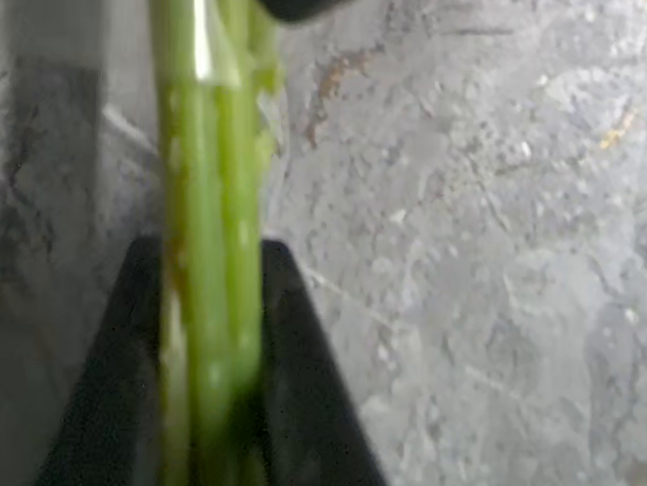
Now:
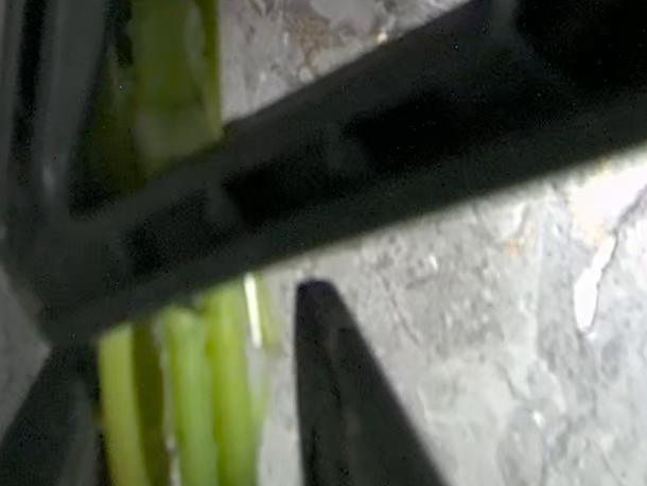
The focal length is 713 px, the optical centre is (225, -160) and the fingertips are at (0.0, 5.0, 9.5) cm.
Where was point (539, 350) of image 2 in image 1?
[635, 246]
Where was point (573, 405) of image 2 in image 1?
out of view
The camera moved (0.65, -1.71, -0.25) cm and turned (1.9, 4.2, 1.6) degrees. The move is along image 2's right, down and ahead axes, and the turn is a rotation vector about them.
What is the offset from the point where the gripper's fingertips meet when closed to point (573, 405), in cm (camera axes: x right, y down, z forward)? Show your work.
In image 1: out of view, so can't triangulate
Depth by eye ~ 12.3 cm
Right of the camera ~ 6.0 cm
Down from the camera ~ 9.2 cm
Offset = (right, down, depth) - fingertips = (6.0, 9.2, 12.3) - (0.0, 5.0, 9.5) = (6.0, 4.2, 2.8) cm
Is that point where the fingertips would close? no
